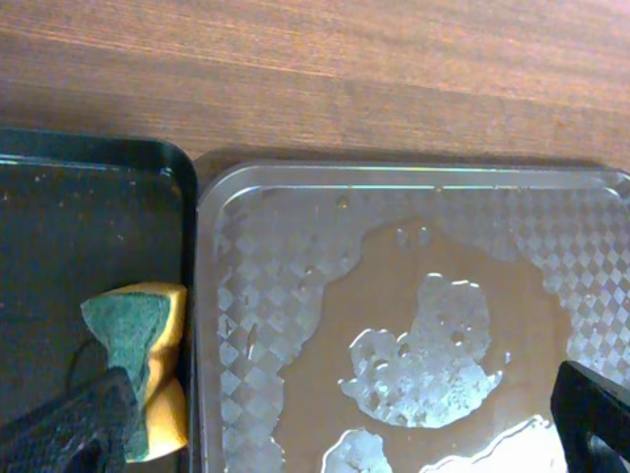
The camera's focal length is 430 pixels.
Range to the spot at column 142, row 260? The image puts the spot at column 142, row 260 at a depth of 27.3 cm.
The spot at column 541, row 417 or the spot at column 112, row 352, farther from camera? Between the spot at column 541, row 417 and the spot at column 112, row 352, the more distant from the lens is the spot at column 541, row 417.
Which is farther from the spot the photo was taken from, the spot at column 524, row 193 or the spot at column 614, row 413? Checking the spot at column 524, row 193 against the spot at column 614, row 413, the farther from the camera turns out to be the spot at column 524, row 193.
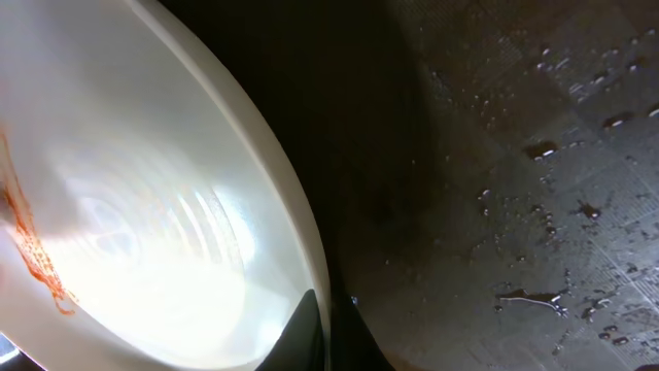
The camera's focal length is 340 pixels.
Range to the spot at column 183, row 49? The image puts the spot at column 183, row 49 at a depth of 8.0 cm.
The spot at column 72, row 210 or the spot at column 129, row 157, farther from camera? Between the spot at column 72, row 210 and the spot at column 129, row 157, the more distant from the lens is the spot at column 72, row 210.
Which is farther from the spot the photo was taken from, the spot at column 97, row 256 or the spot at column 353, row 230? Checking the spot at column 97, row 256 against the spot at column 353, row 230, the farther from the camera turns out to be the spot at column 97, row 256.
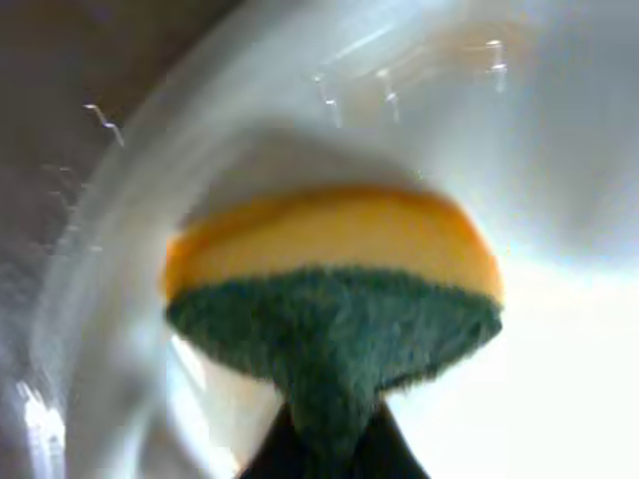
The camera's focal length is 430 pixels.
Range to the spot at column 525, row 151? The image puts the spot at column 525, row 151 at a depth of 7.9 cm.
